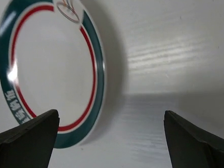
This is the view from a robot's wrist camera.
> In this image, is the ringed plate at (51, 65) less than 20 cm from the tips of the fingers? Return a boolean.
true
